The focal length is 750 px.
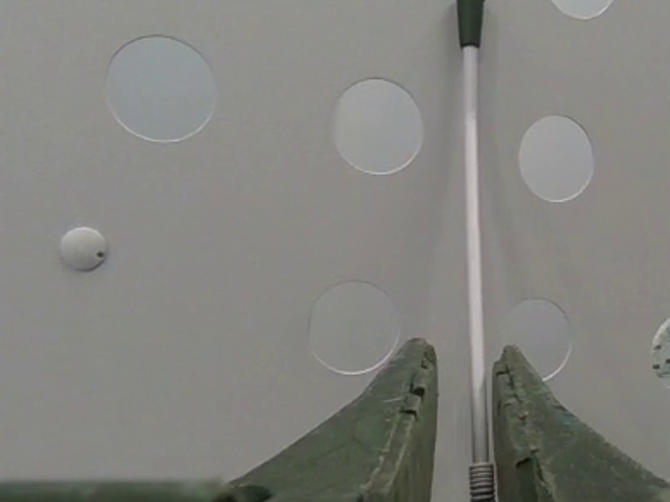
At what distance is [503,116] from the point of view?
0.17 m

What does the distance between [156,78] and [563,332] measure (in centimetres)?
10.6

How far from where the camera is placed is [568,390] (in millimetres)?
176

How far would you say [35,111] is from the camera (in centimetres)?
15.1

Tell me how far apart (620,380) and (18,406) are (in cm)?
13.3

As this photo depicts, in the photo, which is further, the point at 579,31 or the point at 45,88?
the point at 579,31

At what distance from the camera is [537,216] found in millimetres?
173

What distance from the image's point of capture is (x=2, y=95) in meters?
0.15

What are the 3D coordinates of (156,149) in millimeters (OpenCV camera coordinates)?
(-34, -20, 156)

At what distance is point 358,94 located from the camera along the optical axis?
0.16 meters

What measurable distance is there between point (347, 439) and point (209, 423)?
0.07 meters

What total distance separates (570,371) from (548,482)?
106 millimetres

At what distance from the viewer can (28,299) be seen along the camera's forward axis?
0.15m

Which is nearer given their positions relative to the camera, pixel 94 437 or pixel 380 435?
pixel 380 435

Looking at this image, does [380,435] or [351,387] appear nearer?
[380,435]

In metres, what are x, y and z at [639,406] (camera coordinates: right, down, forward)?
(0.078, 0.040, 0.181)

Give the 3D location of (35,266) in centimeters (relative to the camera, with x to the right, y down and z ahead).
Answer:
(-5.5, 0.3, 15.2)

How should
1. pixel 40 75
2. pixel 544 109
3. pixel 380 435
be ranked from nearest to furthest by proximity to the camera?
pixel 380 435 < pixel 40 75 < pixel 544 109

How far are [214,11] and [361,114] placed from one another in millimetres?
35

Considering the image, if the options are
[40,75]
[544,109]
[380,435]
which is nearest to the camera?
[380,435]

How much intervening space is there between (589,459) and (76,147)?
113 mm

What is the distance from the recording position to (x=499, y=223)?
6.73 inches

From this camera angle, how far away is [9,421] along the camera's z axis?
152mm
